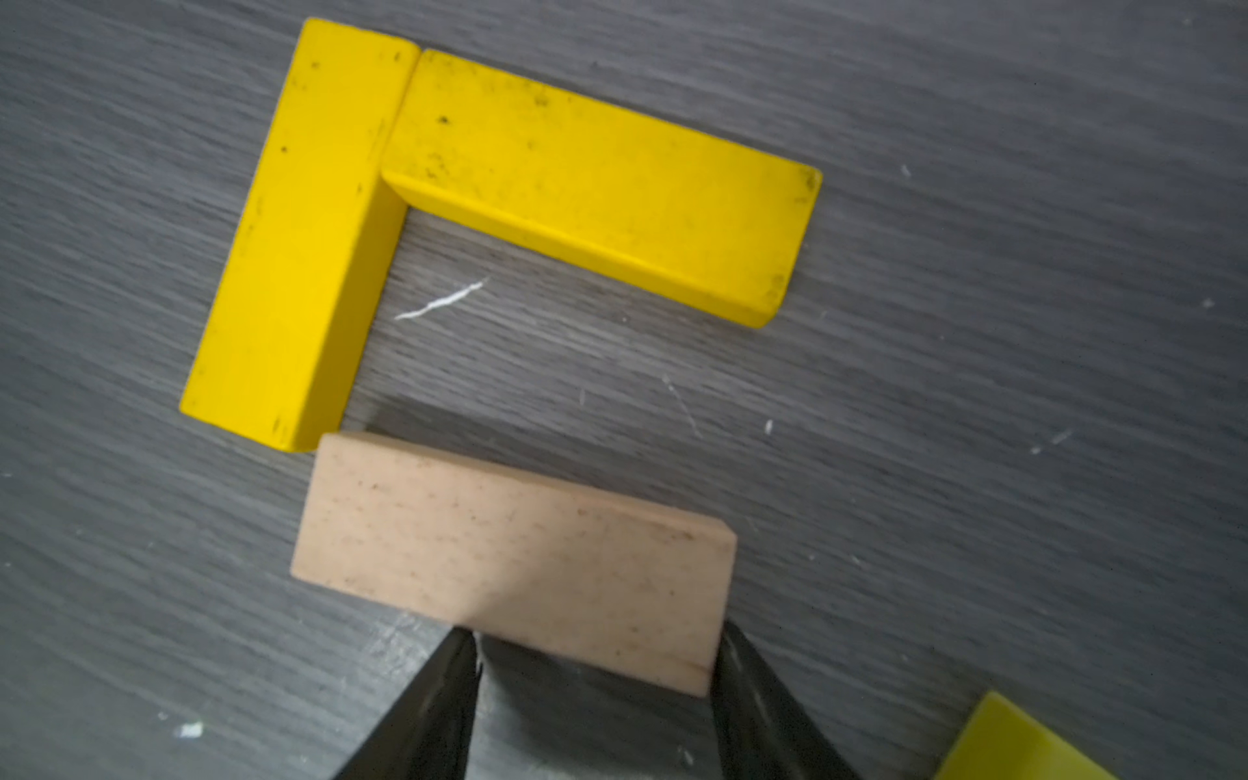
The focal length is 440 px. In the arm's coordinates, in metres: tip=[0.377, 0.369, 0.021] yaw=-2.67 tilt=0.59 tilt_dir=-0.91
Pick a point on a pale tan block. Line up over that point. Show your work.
Pale tan block: at (513, 553)
Spot straight below the gripper: (606, 642)
Gap right in the picture ≈ -0.017 m
Gap up in the picture ≈ 0.020 m
Picture right, in the arm's axes = (cos(yaw), sin(yaw)) = (cos(-2.67), sin(-2.67)) = (-0.891, -0.454)
Picture up, in the arm's axes = (-sin(yaw), cos(yaw)) = (0.454, -0.891)
Move = gap right × picture right + gap up × picture up = -0.017 × (-0.891, -0.454) + 0.020 × (0.454, -0.891) = (0.024, -0.010) m
New position = tip + move = (0.377, 0.369) + (0.024, -0.010) = (0.401, 0.359) m
Length of the move = √(0.024² + (-0.010)²) = 0.026 m
Lined up before moving (within 0.02 m)? 0.026 ≥ 0.02, so no
